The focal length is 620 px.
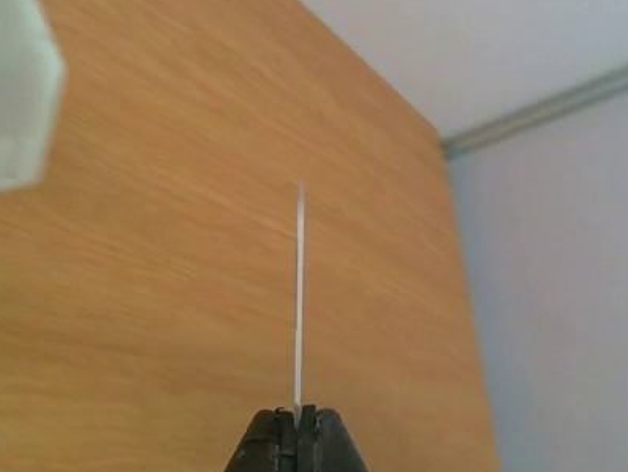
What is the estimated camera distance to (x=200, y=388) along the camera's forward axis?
1.318ft

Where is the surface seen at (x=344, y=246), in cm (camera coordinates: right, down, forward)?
(2.9, 1.0, 61.7)

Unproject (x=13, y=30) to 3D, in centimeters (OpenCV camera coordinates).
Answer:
(-14.1, -9.6, 28.3)

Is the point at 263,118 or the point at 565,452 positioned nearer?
the point at 263,118

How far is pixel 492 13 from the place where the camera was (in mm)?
752

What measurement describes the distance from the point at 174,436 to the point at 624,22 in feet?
2.398

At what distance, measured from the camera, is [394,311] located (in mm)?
662

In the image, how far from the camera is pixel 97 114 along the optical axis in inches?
15.70

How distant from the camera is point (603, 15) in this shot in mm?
763

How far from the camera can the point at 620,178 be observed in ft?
2.722

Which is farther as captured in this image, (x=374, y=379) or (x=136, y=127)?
(x=374, y=379)

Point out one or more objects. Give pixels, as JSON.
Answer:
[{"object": "card", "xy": [299, 293]}]

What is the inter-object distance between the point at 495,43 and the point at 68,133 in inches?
23.87

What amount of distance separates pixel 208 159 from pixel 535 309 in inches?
21.44

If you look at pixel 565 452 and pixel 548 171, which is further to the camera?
pixel 548 171

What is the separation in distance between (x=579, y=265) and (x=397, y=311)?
1.007 ft

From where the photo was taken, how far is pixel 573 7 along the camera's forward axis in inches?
29.38

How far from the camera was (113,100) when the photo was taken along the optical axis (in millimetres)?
415
